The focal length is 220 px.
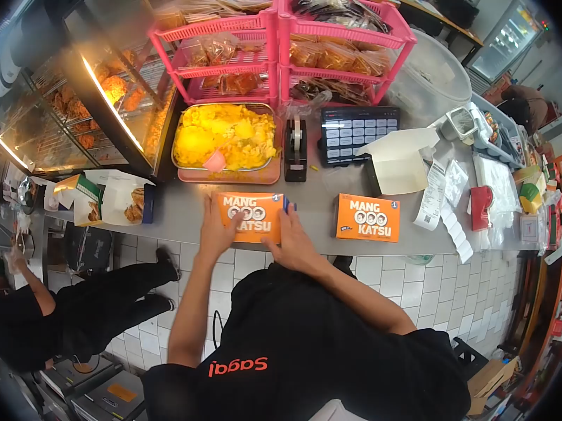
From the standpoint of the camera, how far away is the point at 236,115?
20.68 inches

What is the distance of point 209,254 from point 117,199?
0.462 metres

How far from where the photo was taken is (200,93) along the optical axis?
0.631m

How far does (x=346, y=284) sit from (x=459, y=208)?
21.93 inches

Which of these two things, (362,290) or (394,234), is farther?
(394,234)

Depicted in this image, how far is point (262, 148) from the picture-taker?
529 millimetres

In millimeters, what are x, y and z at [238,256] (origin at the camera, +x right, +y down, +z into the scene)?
(-278, 301, 1389)

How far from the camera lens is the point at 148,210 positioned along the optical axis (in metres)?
0.568

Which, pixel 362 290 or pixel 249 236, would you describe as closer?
pixel 362 290

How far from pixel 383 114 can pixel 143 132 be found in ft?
2.156

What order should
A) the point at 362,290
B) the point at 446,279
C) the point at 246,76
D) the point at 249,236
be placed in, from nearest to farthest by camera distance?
the point at 362,290
the point at 249,236
the point at 246,76
the point at 446,279

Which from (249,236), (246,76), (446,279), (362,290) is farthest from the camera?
(446,279)

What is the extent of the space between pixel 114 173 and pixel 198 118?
13.58 inches

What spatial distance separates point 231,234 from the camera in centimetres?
48.4

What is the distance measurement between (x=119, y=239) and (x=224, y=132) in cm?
141.6

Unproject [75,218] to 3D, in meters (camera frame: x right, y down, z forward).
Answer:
(-0.780, 0.036, 0.545)

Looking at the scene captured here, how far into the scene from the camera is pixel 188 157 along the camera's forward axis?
548 millimetres

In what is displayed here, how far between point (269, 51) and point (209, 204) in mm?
395

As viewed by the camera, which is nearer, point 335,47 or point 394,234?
point 335,47

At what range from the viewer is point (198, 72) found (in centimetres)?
45.8

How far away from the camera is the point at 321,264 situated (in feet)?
1.335

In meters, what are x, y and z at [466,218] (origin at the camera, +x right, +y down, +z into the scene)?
(0.683, 0.033, 0.573)

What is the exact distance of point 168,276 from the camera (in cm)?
134.3
